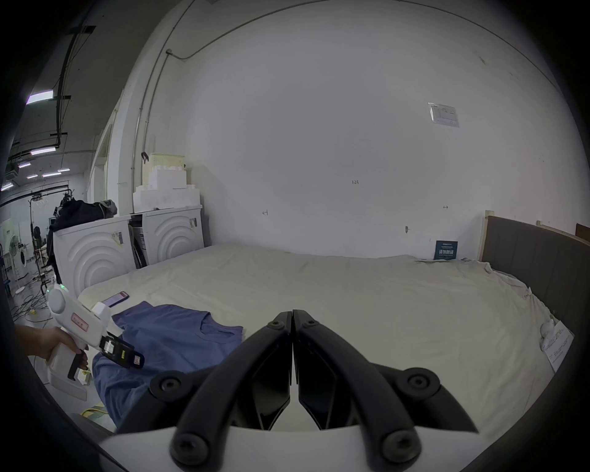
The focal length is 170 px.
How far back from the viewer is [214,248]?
124.1 cm

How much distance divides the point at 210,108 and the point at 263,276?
1.695m

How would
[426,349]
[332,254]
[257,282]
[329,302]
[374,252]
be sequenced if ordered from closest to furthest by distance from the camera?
[426,349] < [329,302] < [257,282] < [374,252] < [332,254]

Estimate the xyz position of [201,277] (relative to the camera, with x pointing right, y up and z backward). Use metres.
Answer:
(-0.450, -0.197, -0.747)

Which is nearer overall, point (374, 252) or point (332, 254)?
point (374, 252)

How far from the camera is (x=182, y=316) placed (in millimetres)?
457

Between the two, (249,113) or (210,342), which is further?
(249,113)

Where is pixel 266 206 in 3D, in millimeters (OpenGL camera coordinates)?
(-211, 222, -1281)

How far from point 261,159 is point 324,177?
1.674 ft

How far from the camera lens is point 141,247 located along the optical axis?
92.2 cm

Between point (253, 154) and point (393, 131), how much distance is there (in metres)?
1.020

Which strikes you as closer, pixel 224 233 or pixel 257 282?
pixel 257 282

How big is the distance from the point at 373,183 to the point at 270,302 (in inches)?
35.42

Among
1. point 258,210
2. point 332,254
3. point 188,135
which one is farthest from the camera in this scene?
point 188,135

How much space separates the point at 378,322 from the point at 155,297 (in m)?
0.818

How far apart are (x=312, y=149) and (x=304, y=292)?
0.909 metres

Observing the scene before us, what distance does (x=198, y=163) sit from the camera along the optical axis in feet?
4.794

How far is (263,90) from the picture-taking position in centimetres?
108.6

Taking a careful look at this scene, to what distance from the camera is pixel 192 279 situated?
2.369 feet

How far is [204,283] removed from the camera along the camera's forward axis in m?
0.684

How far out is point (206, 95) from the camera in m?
1.292

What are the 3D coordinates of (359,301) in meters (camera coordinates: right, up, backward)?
(0.222, -0.223, -0.550)

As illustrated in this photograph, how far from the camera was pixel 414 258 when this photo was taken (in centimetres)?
91.8
